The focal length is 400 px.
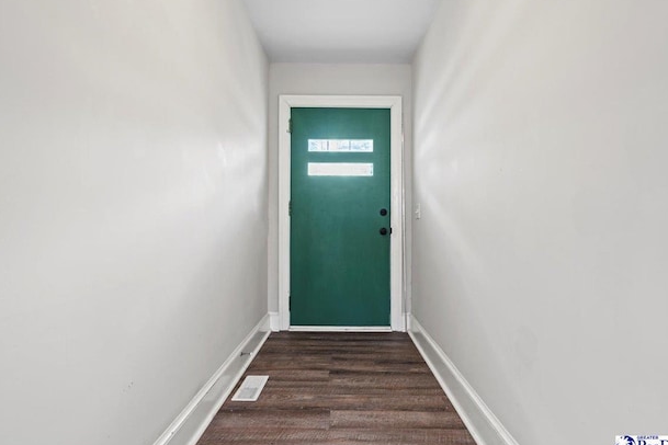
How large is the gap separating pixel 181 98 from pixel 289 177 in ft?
6.65

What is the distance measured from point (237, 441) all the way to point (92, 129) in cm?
137

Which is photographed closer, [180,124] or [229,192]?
[180,124]

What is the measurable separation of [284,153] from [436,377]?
2.31 meters

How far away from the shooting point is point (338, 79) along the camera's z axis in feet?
12.2

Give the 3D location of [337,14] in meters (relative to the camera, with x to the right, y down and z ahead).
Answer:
(0.02, -1.51, 2.89)

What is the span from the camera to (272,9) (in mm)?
2834

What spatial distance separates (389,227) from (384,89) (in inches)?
51.1

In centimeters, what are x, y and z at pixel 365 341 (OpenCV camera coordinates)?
(27, 99, 330)

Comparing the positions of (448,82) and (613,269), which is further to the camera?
(448,82)

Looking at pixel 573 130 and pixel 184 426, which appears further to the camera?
pixel 184 426

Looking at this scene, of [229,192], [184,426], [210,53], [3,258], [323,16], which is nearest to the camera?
[3,258]

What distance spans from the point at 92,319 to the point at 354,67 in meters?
3.27

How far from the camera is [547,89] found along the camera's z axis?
1.26 meters

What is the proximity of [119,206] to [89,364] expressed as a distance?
17.8 inches

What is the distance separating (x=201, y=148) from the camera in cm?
194

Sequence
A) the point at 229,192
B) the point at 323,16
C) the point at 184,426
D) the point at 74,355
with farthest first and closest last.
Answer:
the point at 323,16, the point at 229,192, the point at 184,426, the point at 74,355

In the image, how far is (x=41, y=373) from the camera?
903 mm

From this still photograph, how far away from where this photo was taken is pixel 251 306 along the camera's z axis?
3.02 metres

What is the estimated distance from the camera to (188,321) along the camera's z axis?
176 centimetres

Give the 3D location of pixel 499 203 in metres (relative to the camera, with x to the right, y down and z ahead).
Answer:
(0.68, -0.08, 1.63)

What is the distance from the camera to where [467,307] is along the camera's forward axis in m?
2.03

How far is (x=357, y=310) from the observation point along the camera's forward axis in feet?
12.1
